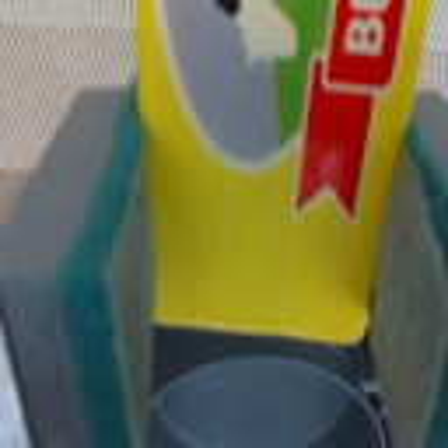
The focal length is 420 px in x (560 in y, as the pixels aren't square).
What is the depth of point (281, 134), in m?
0.074
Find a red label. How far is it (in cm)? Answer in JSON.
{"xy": [365, 33], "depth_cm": 6.8}
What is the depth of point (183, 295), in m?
0.086
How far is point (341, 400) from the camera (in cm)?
22.1
